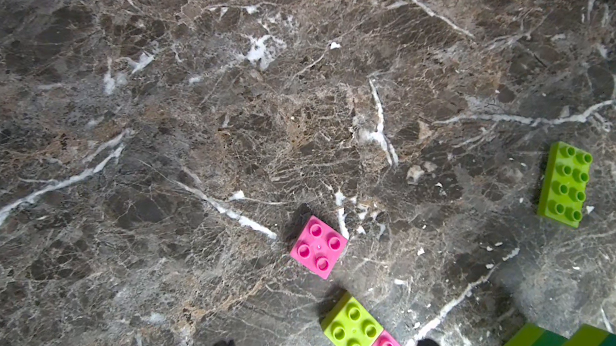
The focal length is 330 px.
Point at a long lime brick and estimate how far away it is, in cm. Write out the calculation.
Pixel: (564, 183)
Edge pixels: (557, 221), (572, 145)
Apparent span = √((572 − 557)² + (221 − 145)²) = 77 px
Real span ≈ 6.3 cm
Distance = focal length × real span / apparent span = 330 × 6.3 / 77 = 27.0 cm
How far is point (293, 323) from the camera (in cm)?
24.4
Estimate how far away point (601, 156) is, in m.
0.297
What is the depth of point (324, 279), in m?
0.251
